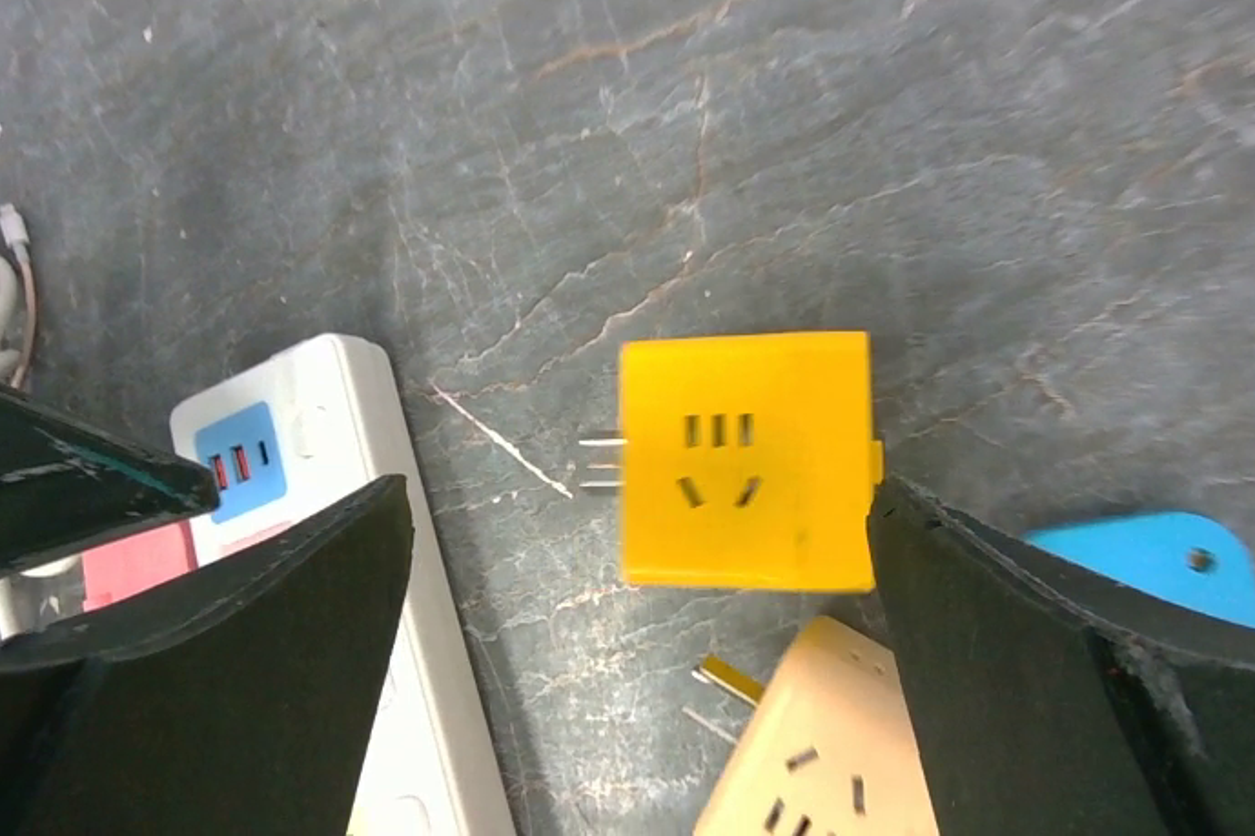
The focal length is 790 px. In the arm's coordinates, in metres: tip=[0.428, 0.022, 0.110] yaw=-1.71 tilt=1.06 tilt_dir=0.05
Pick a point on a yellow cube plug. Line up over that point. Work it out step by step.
Yellow cube plug: at (751, 454)
Where the gripper would land: (690, 494)
Offset right in the picture ≈ 0.015 m
Offset up in the picture ≈ 0.009 m
Picture right, in the arm's axes = (cos(yaw), sin(yaw)) = (cos(-1.71), sin(-1.71)) = (-0.139, -0.990)
Picture up, in the arm's axes = (-sin(yaw), cos(yaw)) = (0.990, -0.139)
Move = offset right × picture right + offset up × picture up = 0.015 × (-0.139, -0.990) + 0.009 × (0.990, -0.139) = (0.007, -0.016) m
Target = tip + move = (0.428, 0.022) + (0.007, -0.016) = (0.435, 0.006) m
Length of the move = √(0.007² + (-0.016)²) = 0.017 m
Already lined up (within 0.02 m)? 0.017 < 0.02, so yes
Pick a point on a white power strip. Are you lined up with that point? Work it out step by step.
White power strip: at (295, 434)
Where the gripper would land: (690, 494)
Offset right in the picture ≈ -0.142 m
Offset up in the picture ≈ 0.020 m
Picture right, in the arm's axes = (cos(yaw), sin(yaw)) = (cos(-1.71), sin(-1.71)) = (-0.139, -0.990)
Picture up, in the arm's axes = (-sin(yaw), cos(yaw)) = (0.990, -0.139)
Move = offset right × picture right + offset up × picture up = -0.142 × (-0.139, -0.990) + 0.020 × (0.990, -0.139) = (0.040, 0.138) m
Target = tip + move = (0.428, 0.022) + (0.040, 0.138) = (0.468, 0.160) m
Length of the move = √(0.040² + 0.138²) = 0.144 m
Lined up (within 0.02 m)? 0.144 ≥ 0.02, so no
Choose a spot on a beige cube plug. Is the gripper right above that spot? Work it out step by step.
Beige cube plug: at (820, 780)
Where the gripper would land: (690, 494)
Offset right in the picture ≈ 0.028 m
Offset up in the picture ≈ -0.062 m
Picture right, in the arm's axes = (cos(yaw), sin(yaw)) = (cos(-1.71), sin(-1.71)) = (-0.139, -0.990)
Picture up, in the arm's axes = (-sin(yaw), cos(yaw)) = (0.990, -0.139)
Move = offset right × picture right + offset up × picture up = 0.028 × (-0.139, -0.990) + (-0.062) × (0.990, -0.139) = (-0.065, -0.019) m
Target = tip + move = (0.428, 0.022) + (-0.065, -0.019) = (0.363, 0.003) m
Length of the move = √((-0.065)² + (-0.019)²) = 0.068 m
Lined up (within 0.02 m)? 0.068 ≥ 0.02, so no
